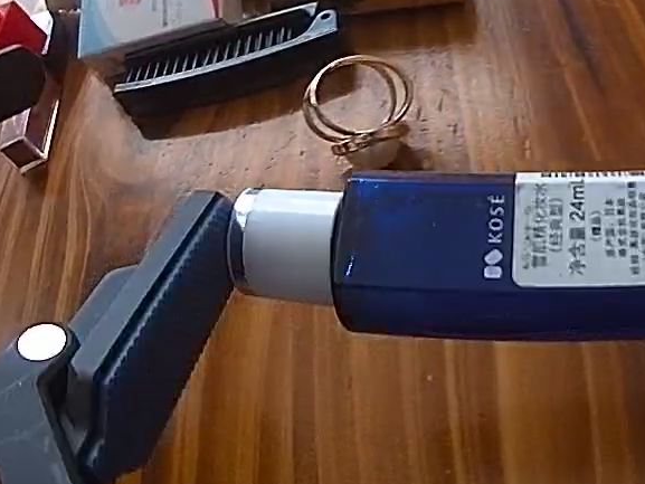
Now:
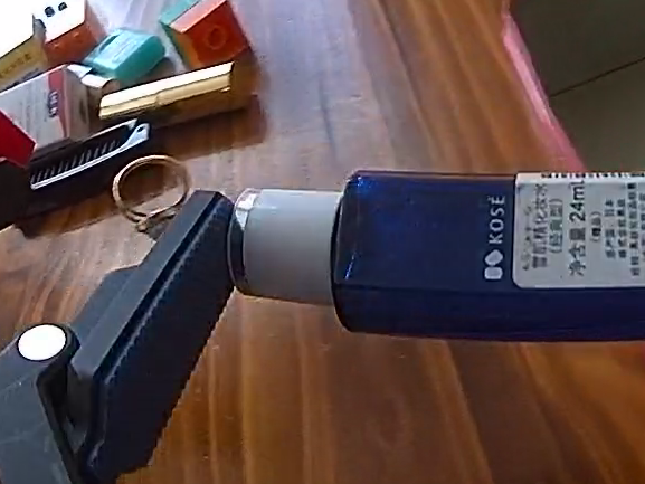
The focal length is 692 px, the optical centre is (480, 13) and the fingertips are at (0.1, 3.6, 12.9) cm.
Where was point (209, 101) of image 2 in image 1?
out of view
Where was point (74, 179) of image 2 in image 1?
[229, 71]
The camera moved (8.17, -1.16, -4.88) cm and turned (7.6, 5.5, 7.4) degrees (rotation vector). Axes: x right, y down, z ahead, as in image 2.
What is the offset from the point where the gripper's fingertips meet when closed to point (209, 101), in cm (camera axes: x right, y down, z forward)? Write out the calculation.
Match in image 1: out of view, so can't triangulate
Depth by eye: about 31.0 cm
Right of the camera: about -12.9 cm
Down from the camera: about 4.2 cm
From the fingertips = (right, down, depth) - fingertips = (-12.9, 4.2, 31.0) - (0.1, 3.6, 12.9) = (-13.0, 0.6, 18.1) cm
Between the fingers? no
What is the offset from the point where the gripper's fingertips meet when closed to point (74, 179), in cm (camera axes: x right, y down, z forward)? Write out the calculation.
Match in image 1: (229, 71)
Lens distortion: too large to triangulate
Depth by eye: about 28.4 cm
Right of the camera: about -19.5 cm
Down from the camera: about 8.0 cm
From the fingertips = (right, down, depth) - fingertips = (-19.5, 8.0, 28.4) - (0.1, 3.6, 12.9) = (-19.6, 4.4, 15.5) cm
Between the fingers? no
